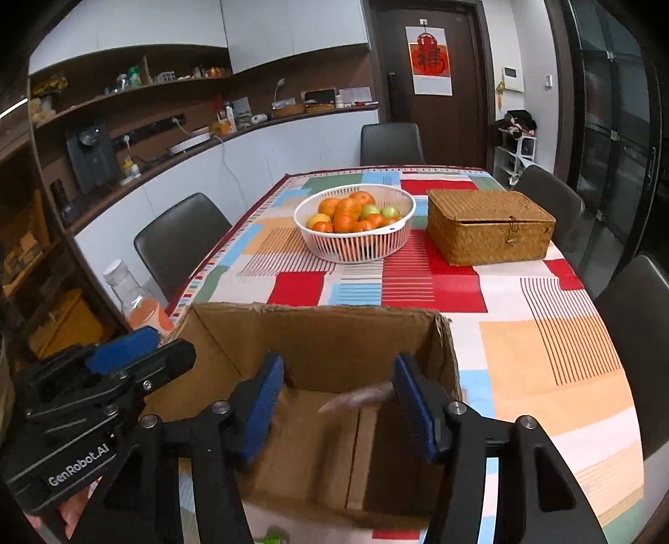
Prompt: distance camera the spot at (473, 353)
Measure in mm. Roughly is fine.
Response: 307 millimeters.

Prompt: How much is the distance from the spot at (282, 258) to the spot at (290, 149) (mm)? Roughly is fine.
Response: approx 1579 millimeters

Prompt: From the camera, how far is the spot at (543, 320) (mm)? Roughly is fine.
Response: 316 millimeters, roughly.

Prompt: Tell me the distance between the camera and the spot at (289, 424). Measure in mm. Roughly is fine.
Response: It's 260 millimeters away.

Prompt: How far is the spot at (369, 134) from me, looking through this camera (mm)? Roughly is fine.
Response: Roughly 1404 millimeters from the viewpoint.

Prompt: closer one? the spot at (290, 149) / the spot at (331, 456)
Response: It looks like the spot at (331, 456) is nearer.

